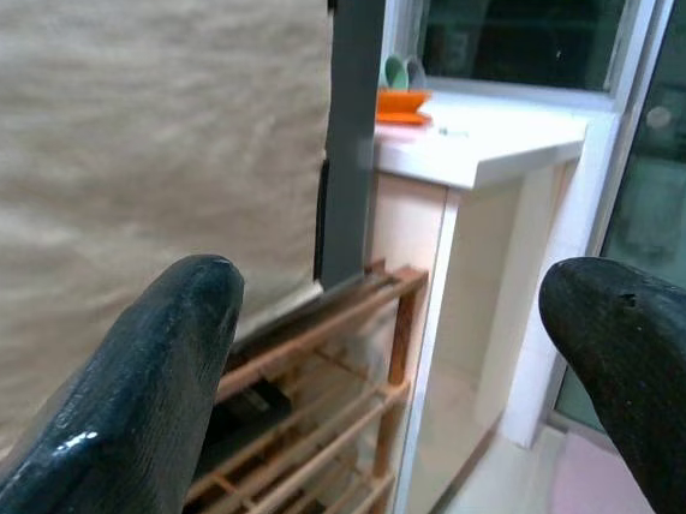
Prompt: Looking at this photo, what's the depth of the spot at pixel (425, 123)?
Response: around 92.0 cm

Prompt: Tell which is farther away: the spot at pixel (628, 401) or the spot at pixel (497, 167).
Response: the spot at pixel (497, 167)

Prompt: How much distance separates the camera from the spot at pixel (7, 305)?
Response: around 26.4 cm

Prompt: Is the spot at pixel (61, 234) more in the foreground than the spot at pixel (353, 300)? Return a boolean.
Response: true

